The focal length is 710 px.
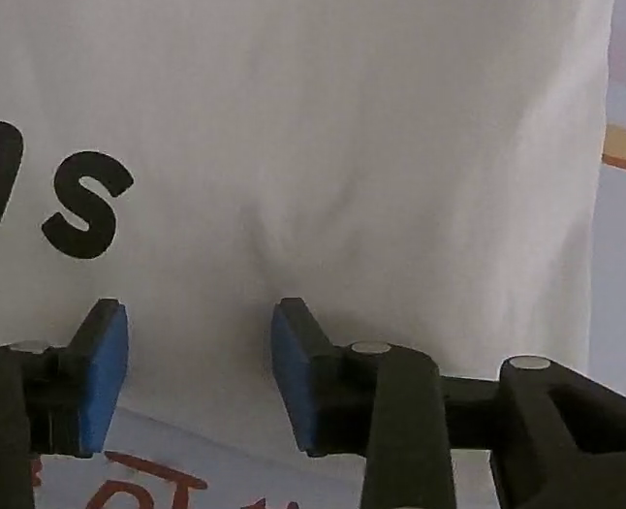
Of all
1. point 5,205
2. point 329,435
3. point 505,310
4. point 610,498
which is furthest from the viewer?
point 5,205

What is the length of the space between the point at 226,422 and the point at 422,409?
0.09 metres

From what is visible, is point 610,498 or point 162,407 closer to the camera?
point 610,498

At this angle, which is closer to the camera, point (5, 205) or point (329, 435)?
point (329, 435)

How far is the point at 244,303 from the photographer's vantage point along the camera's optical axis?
0.16 meters

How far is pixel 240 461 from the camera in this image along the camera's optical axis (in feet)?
0.54

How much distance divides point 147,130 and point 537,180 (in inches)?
3.91

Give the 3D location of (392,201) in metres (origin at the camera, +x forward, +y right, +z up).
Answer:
(0.167, 0.019, 0.012)

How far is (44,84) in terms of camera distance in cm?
19.0

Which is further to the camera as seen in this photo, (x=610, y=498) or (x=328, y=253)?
(x=328, y=253)

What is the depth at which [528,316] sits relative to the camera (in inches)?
6.03

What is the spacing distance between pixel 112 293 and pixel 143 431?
34 millimetres

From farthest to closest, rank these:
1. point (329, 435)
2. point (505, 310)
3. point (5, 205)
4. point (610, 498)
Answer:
point (5, 205) → point (505, 310) → point (329, 435) → point (610, 498)

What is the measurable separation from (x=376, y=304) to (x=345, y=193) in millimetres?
30

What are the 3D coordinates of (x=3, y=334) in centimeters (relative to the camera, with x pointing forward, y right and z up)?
(16.2, -7.3, -2.1)

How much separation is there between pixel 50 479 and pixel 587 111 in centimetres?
16.7

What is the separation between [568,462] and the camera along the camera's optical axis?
0.231 feet

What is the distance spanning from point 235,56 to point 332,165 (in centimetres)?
4.6

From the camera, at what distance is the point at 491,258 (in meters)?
0.16

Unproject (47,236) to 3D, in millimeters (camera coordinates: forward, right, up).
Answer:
(168, -64, 4)

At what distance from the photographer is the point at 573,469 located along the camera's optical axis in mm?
69

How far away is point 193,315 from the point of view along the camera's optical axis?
0.16 metres

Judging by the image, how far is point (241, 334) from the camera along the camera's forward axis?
163 mm
